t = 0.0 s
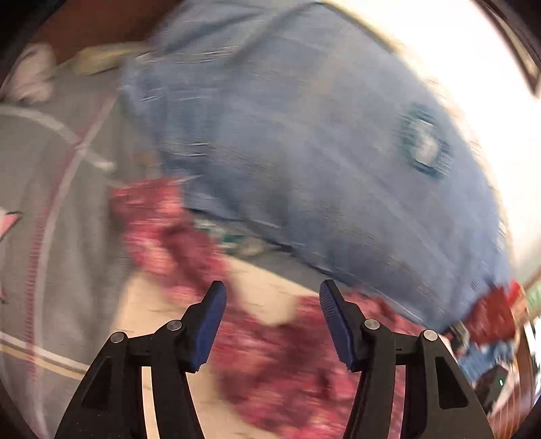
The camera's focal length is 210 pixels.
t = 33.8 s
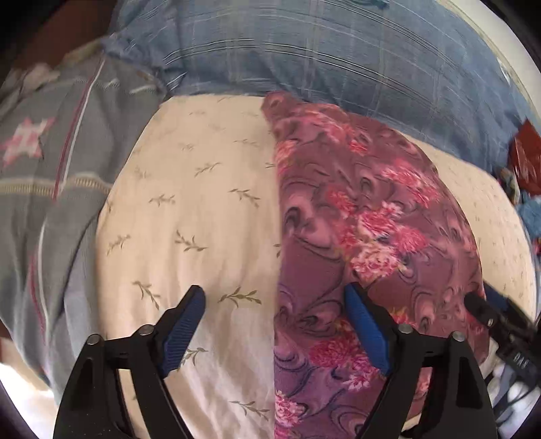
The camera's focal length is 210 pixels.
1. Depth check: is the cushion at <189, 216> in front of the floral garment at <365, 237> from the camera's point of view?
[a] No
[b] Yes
[a]
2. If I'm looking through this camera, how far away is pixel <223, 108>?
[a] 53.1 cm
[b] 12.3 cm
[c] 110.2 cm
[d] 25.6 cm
[d]
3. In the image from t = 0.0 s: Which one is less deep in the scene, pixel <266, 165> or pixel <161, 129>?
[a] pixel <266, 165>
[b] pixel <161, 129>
[b]
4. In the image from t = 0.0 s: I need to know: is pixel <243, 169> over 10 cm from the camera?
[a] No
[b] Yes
[b]
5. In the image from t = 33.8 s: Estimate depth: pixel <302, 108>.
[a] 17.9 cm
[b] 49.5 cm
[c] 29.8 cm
[a]
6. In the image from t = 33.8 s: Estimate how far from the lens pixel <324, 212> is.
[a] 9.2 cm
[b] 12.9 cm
[b]
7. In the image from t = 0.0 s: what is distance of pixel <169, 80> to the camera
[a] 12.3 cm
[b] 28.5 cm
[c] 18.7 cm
[c]
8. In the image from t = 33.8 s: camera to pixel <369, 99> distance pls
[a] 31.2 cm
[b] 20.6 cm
[a]
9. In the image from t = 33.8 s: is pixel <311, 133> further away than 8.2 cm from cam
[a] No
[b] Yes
[b]
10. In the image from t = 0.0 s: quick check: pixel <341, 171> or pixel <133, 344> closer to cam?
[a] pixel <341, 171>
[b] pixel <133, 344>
[b]
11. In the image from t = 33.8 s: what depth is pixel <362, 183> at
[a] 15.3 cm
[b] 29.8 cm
[a]
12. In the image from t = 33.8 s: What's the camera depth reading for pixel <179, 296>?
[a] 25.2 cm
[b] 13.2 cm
[b]
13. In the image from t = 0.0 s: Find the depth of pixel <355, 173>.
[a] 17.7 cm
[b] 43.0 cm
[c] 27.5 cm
[c]
